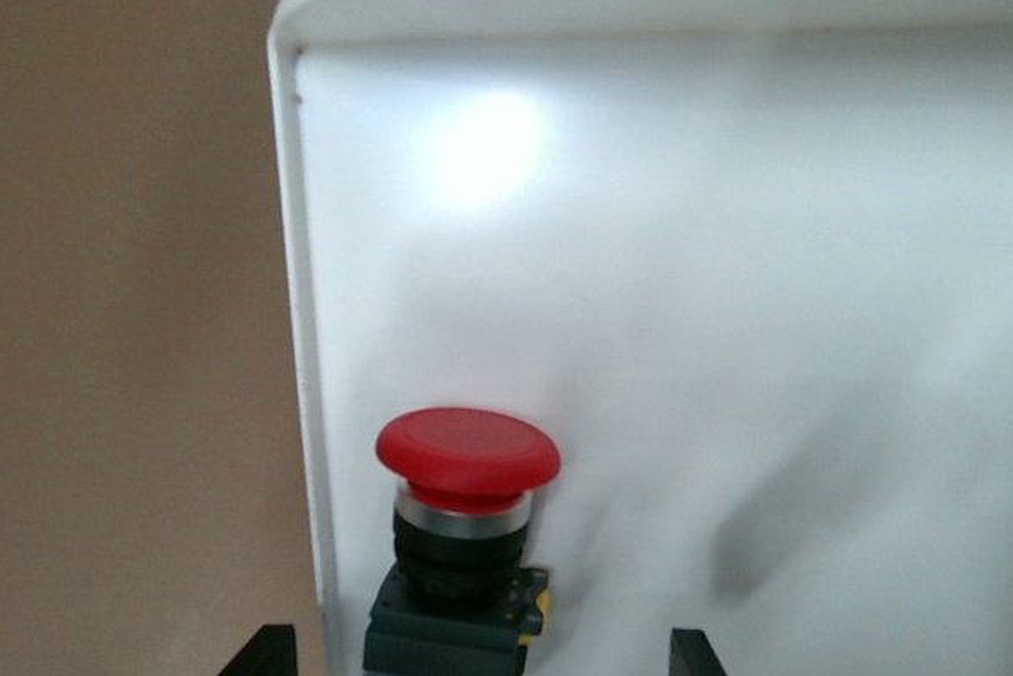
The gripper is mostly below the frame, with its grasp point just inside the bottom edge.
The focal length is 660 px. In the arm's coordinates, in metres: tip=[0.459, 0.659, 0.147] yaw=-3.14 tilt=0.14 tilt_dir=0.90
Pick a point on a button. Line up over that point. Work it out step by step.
Button: pixel (452, 574)
Where the gripper would land: (496, 618)
Offset right in the image ≈ -0.012 m
Offset up in the image ≈ 0.011 m
Image right, in the arm's axes = (cos(yaw), sin(yaw)) = (cos(-3.14), sin(-3.14)) = (-1.000, -0.002)
Image up, in the arm's axes = (-sin(yaw), cos(yaw)) = (0.002, -1.000)
Move = offset right * image right + offset up * image up = -0.012 * (-1.000, -0.002) + 0.011 * (0.002, -1.000) = (0.012, -0.011) m
New position = tip + move = (0.459, 0.659) + (0.012, -0.011) = (0.471, 0.648) m
Length of the move = sqrt(0.012^2 + (-0.011)^2) = 0.016 m
Lined up before moving (within 0.02 m)? 0.016 < 0.02, so yes
